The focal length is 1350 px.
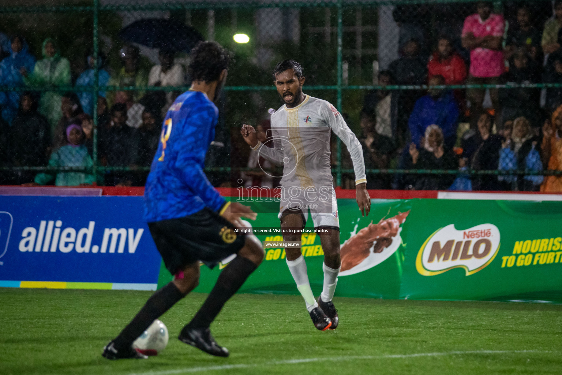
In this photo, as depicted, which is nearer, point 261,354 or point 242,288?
point 261,354

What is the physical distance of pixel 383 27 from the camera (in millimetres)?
21250

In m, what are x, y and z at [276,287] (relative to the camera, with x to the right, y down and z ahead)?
(-0.05, 1.18, 15.84)

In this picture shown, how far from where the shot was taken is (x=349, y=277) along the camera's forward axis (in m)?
15.6

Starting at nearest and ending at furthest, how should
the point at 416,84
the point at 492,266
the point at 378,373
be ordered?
the point at 378,373 < the point at 492,266 < the point at 416,84

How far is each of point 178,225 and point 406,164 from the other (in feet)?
31.2

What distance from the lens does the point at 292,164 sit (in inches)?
482

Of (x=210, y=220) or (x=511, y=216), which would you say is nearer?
(x=210, y=220)

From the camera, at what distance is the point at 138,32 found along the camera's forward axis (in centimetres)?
1942

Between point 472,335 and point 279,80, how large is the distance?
2882 mm

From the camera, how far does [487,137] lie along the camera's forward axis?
677 inches

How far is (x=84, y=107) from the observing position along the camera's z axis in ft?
60.3

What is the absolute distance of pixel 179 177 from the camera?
26.7ft

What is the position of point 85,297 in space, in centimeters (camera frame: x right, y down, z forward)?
(-216, 121, 1489)

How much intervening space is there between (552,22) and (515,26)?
51 cm

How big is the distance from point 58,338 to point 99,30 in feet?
28.9

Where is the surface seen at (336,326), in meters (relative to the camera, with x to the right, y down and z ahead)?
(0.48, 1.20, 11.62)

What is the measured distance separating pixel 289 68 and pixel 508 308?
409cm

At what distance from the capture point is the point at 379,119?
1783 centimetres

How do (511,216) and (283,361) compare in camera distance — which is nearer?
(283,361)

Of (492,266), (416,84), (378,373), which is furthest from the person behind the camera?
(416,84)

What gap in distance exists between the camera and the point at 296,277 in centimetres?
1207

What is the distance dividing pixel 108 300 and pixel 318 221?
3.51m
